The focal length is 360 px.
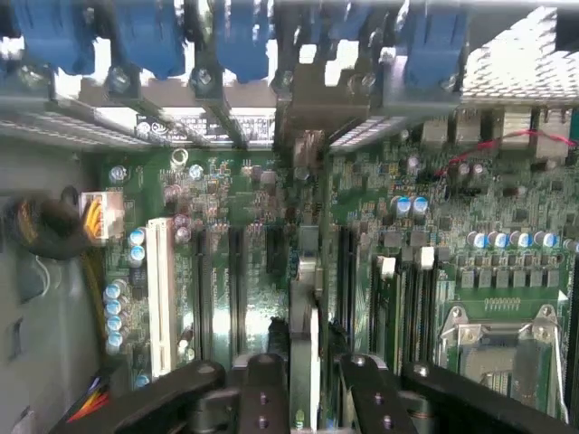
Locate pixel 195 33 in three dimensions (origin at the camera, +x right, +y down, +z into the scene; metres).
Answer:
(-0.021, -0.043, 0.080)

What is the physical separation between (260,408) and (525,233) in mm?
187

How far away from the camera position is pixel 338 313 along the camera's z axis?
205 millimetres

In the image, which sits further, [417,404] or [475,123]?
[475,123]

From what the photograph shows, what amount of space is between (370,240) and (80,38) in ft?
0.543

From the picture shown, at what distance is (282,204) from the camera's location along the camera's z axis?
0.200m

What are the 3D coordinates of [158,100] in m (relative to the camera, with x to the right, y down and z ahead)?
(-0.034, -0.031, 0.092)

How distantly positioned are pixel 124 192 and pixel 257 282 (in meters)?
0.088

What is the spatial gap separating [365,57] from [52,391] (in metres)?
0.190

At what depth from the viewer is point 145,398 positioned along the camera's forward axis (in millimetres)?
84

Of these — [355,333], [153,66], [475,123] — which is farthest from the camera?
[355,333]

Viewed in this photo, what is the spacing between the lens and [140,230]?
0.629ft

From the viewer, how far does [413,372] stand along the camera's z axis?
0.099m

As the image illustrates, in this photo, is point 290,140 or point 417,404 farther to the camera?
point 290,140

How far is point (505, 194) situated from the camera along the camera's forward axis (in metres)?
0.205

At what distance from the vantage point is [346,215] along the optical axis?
202 mm

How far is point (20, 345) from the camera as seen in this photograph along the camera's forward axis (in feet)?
0.468

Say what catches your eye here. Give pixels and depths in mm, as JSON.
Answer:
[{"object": "processor socket", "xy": [501, 353], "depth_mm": 212}, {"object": "motherboard", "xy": [243, 271], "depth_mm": 202}, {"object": "gpu", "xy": [305, 290], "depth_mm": 147}]
